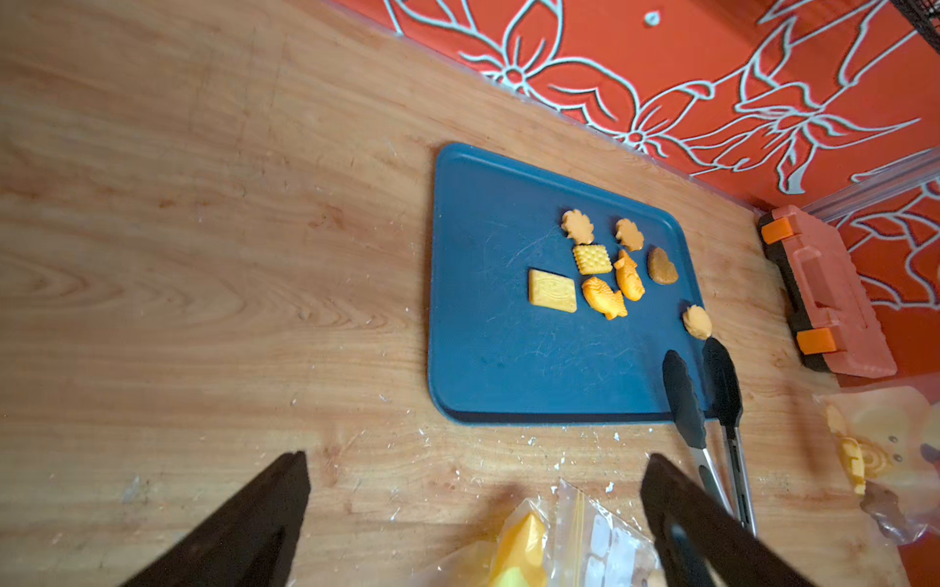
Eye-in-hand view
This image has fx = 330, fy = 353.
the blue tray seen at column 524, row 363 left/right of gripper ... right
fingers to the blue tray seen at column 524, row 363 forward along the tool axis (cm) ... 18.2
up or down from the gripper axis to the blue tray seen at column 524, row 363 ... down
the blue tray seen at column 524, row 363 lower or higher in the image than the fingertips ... higher
